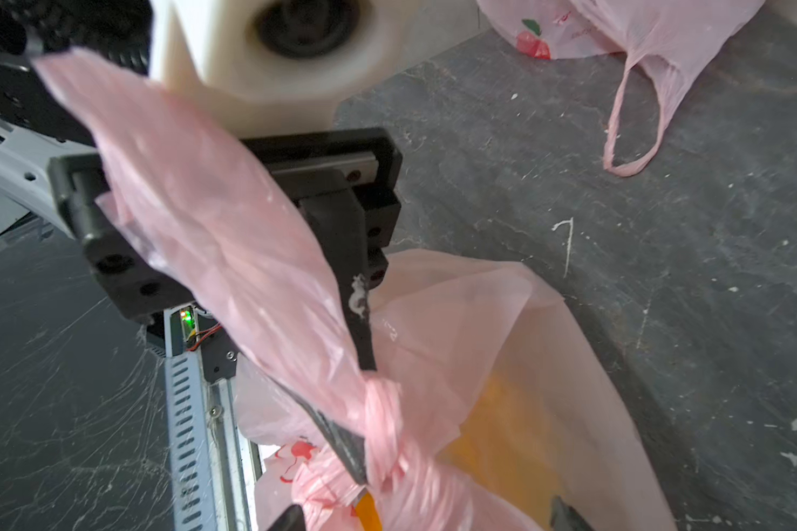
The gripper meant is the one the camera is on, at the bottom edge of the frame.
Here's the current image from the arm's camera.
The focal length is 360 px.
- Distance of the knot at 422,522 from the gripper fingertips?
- 0.2 inches
